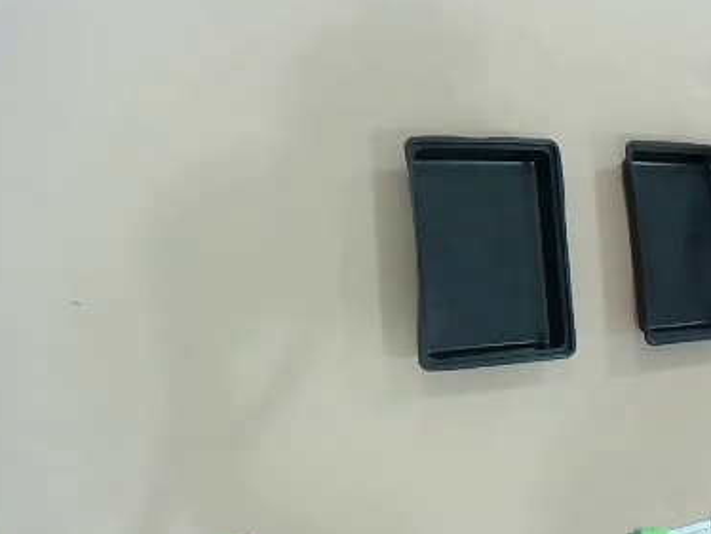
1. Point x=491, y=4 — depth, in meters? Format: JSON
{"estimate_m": 0.606}
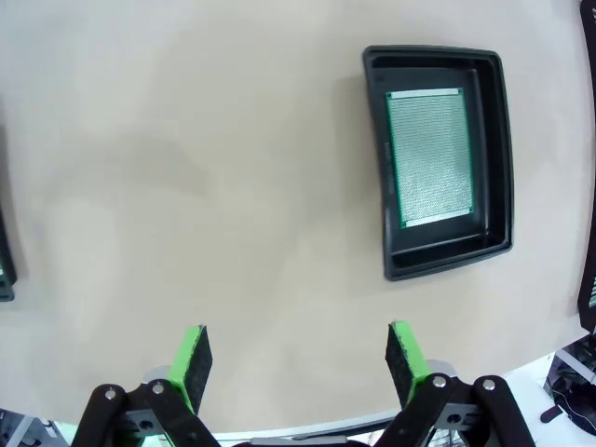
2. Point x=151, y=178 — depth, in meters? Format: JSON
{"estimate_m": 0.259}
